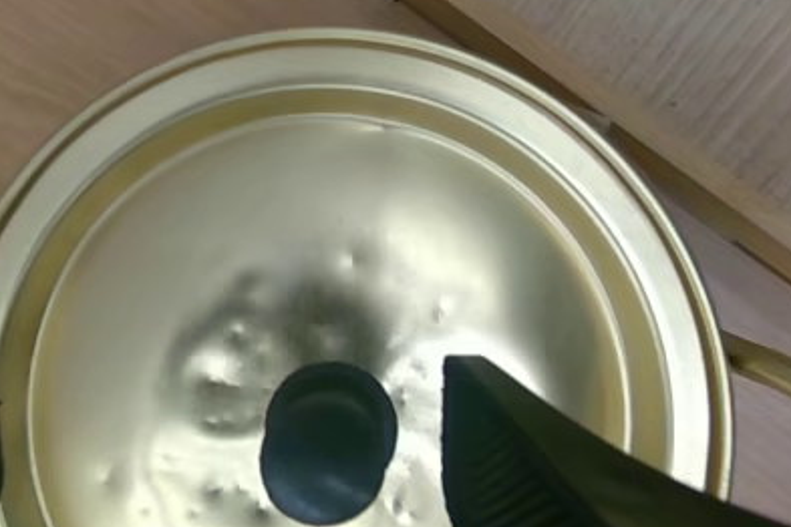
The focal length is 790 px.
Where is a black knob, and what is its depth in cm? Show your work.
Position in the image: (329, 441)
Edge pixels: (315, 526), (342, 363)
Size in the image = √((342 − 315)² + (526 − 363)²) = 165 px
Real size ≈ 3.2 cm
Depth = focal length × real size / size in the image = 790 × 3.2 / 165 = 15.3 cm
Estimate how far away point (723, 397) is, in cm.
16.2
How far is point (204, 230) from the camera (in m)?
0.172
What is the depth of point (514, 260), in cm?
16.8
